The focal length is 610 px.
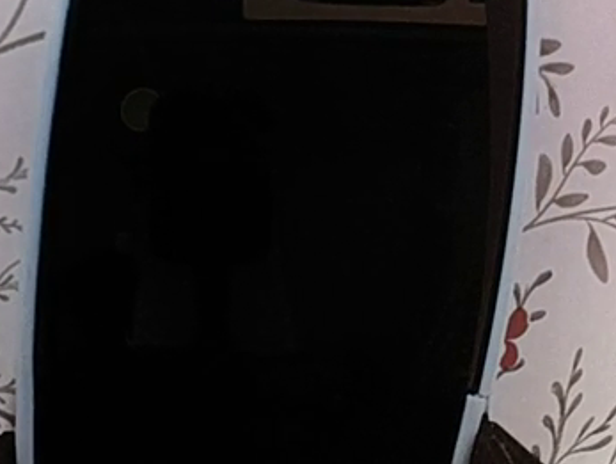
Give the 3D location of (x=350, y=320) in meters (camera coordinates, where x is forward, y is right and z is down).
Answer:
(0.099, 0.007, 0.014)

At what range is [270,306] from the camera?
0.10 metres

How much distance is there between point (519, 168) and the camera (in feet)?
0.33

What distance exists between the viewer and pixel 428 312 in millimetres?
101

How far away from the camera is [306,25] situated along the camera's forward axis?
0.305 feet

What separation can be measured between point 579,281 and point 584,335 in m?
0.01

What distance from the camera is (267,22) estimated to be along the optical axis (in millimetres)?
92

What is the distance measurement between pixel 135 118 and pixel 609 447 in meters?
0.12

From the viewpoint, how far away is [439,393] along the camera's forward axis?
0.10 metres

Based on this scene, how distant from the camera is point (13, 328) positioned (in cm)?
9.4

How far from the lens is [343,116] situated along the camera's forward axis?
0.313ft

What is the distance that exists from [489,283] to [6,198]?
8.3 centimetres

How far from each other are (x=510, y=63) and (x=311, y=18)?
3.6 cm

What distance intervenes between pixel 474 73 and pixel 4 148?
0.261 feet

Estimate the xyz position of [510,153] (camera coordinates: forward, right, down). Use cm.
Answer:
(10.0, 3.5, -1.3)

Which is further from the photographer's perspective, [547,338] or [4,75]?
[547,338]

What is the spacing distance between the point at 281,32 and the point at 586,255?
7.0 cm

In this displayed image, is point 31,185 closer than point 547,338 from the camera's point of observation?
Yes

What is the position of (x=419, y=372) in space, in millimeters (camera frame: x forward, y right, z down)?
(101, 19, 24)

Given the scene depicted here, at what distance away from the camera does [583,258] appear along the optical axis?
109 millimetres
